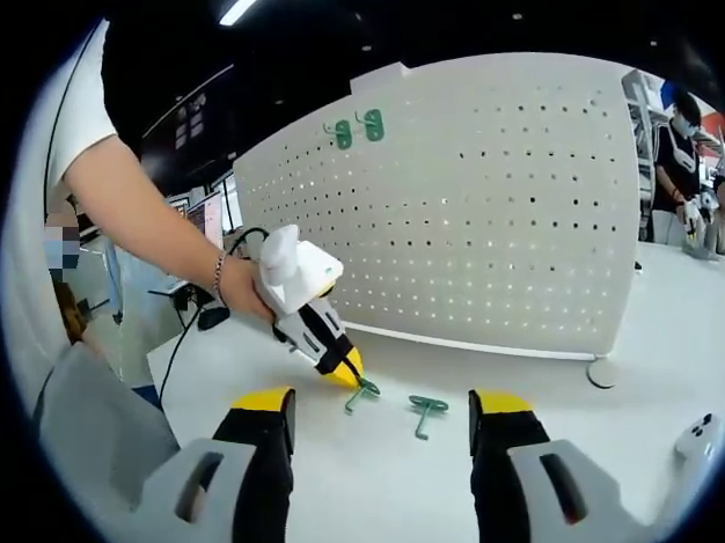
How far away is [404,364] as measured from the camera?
1.038ft

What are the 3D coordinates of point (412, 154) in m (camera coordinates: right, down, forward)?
(0.059, -0.142, 0.267)

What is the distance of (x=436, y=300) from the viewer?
320 mm

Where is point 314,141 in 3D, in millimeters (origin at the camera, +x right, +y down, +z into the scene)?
(-77, -202, 340)

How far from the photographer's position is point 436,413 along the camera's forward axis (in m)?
0.223

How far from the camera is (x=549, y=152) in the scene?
0.579 feet

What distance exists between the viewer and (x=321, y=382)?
0.307 meters

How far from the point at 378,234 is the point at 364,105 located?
183mm

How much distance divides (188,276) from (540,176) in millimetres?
407

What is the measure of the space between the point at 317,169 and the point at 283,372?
1.035 feet

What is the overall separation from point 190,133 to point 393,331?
88.6 centimetres

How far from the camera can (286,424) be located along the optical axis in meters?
0.082

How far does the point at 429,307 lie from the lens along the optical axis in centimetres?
33.1

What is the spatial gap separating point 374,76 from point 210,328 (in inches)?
122.62

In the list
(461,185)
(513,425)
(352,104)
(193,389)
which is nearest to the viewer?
(513,425)

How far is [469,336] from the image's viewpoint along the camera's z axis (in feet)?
1.015

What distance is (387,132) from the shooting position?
0.896 feet

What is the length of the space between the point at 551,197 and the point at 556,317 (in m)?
0.146

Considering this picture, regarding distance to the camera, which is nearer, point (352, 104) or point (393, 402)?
point (393, 402)

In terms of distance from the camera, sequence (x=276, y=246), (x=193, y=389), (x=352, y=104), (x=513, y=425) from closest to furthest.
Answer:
(x=513, y=425) → (x=276, y=246) → (x=352, y=104) → (x=193, y=389)

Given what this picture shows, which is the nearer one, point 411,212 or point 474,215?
point 474,215

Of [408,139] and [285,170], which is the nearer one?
[408,139]

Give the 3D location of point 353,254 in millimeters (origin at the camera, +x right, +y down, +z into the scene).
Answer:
(-13, -26, 373)
